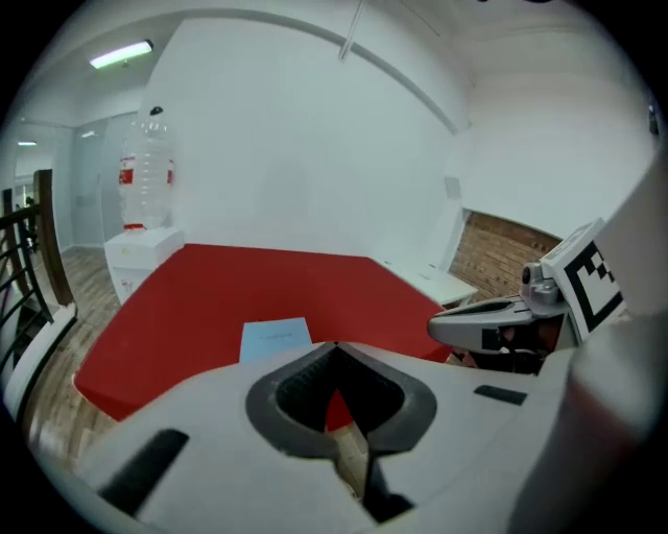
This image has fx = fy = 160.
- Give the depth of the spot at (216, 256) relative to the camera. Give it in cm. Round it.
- 64 cm.
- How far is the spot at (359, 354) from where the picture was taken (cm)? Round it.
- 9 cm.
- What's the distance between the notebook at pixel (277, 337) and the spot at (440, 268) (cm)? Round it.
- 164 cm.
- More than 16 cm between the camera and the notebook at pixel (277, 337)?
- Yes.
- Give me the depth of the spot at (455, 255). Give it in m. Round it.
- 1.44 m.
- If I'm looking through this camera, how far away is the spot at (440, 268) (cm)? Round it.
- 143 cm.
